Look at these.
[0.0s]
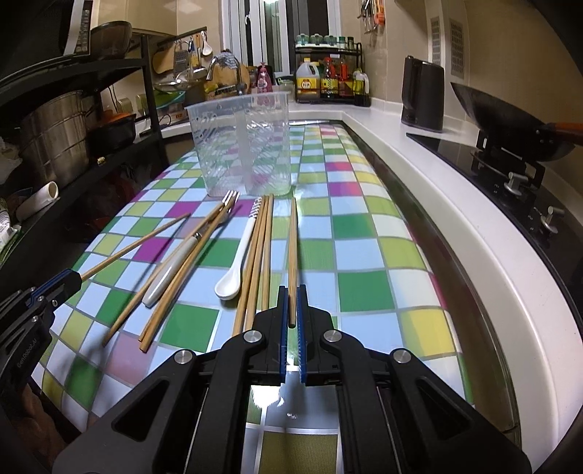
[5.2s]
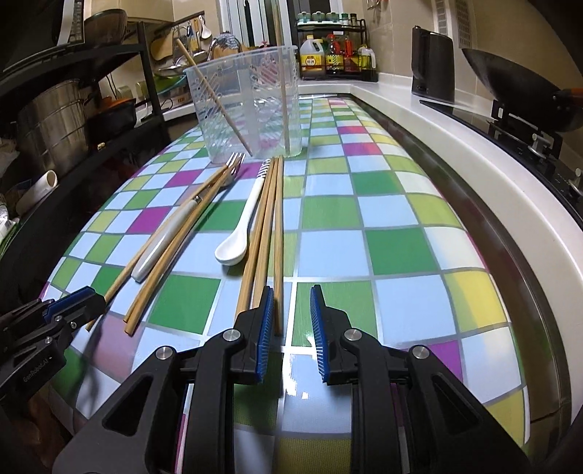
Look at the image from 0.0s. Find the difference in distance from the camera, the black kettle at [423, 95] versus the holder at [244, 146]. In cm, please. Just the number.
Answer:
20.3
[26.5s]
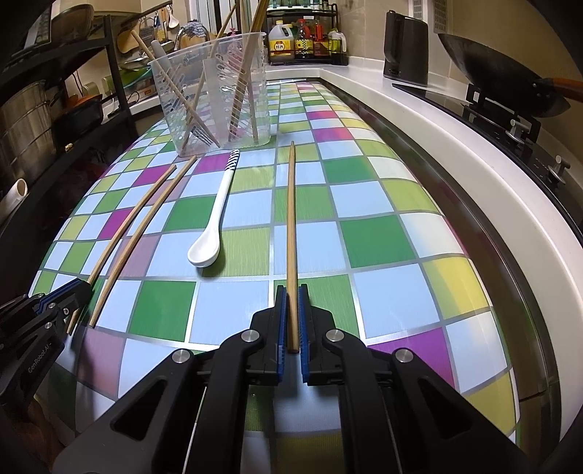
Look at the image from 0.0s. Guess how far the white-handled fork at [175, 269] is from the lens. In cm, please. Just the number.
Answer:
21.2
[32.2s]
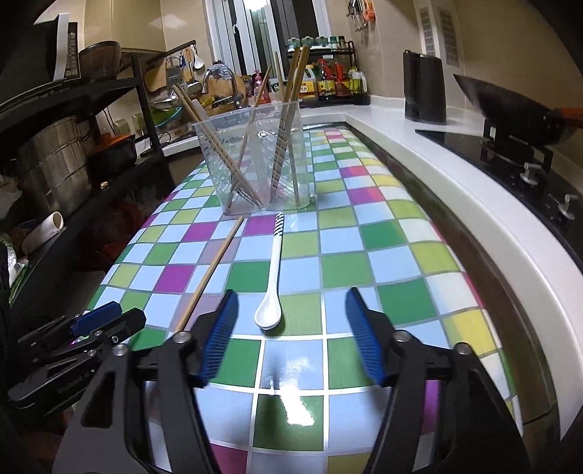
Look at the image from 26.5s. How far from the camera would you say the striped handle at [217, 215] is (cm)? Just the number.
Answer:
17.7
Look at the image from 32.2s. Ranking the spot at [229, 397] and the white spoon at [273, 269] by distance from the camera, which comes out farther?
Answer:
white spoon at [273, 269]
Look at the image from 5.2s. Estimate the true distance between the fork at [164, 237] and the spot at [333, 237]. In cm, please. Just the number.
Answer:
14.5
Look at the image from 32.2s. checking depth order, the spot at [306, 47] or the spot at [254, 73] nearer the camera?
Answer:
spot at [306, 47]
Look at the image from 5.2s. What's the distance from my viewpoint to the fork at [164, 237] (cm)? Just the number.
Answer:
17.7
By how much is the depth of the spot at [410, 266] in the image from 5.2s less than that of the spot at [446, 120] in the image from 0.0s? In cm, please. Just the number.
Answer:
56.2
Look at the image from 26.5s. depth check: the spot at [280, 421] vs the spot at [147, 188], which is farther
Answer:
spot at [147, 188]
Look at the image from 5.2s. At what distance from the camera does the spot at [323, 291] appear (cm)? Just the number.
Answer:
13.6
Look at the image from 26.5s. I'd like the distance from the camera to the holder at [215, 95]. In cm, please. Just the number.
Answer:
22.6
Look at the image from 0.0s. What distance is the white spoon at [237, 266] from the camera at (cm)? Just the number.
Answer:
21.6
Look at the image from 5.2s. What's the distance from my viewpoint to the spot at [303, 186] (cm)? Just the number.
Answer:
23.1
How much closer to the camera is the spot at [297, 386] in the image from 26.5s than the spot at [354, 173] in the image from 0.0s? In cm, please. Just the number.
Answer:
28.2
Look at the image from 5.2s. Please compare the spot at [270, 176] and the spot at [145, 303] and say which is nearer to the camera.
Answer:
spot at [145, 303]
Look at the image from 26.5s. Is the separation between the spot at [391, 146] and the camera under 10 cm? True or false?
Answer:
false
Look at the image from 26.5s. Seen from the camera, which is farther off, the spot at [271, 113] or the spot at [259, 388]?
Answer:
spot at [271, 113]
